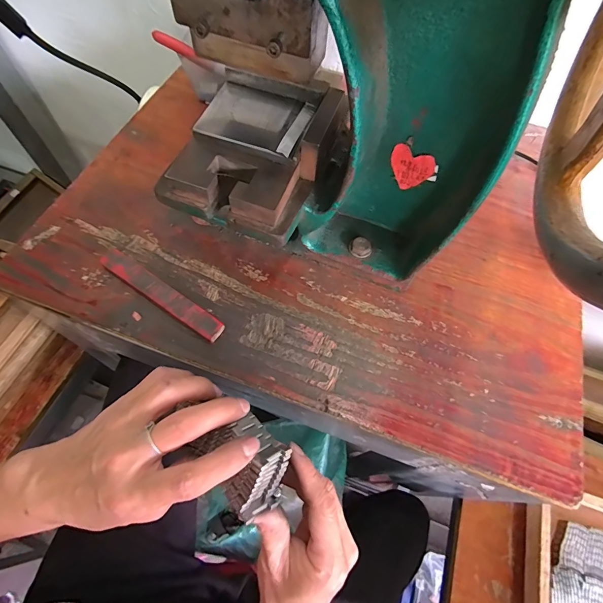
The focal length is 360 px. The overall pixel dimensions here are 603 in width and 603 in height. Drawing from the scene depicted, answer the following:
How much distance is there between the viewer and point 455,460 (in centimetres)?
31.7

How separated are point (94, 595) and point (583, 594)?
0.546 meters

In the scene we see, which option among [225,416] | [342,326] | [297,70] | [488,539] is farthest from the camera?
[488,539]

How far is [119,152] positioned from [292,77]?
0.969ft

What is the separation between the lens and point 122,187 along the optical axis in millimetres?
434

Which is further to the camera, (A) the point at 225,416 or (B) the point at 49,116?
(B) the point at 49,116

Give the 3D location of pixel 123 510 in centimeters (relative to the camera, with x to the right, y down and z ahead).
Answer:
(-9.5, 11.2, 19.0)

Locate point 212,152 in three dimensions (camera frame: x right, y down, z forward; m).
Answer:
(-0.078, -0.131, 0.314)

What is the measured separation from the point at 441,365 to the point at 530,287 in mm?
150

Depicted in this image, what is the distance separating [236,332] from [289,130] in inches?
7.71

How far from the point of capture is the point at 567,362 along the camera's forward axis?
358 millimetres

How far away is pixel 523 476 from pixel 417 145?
29.7 cm

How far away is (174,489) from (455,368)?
0.274 m

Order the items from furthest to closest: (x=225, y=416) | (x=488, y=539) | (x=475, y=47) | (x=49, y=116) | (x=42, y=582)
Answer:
(x=49, y=116)
(x=488, y=539)
(x=42, y=582)
(x=475, y=47)
(x=225, y=416)

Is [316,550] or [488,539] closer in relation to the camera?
[316,550]

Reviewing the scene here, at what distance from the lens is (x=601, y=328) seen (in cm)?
95.4

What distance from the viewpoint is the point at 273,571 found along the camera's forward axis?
0.226 meters

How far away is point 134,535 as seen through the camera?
429 millimetres

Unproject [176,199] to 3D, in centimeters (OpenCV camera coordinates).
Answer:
(-11.4, -9.3, 32.6)

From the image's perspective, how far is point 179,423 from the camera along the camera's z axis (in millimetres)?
192

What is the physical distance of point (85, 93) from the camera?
919 millimetres

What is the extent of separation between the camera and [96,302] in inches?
14.30
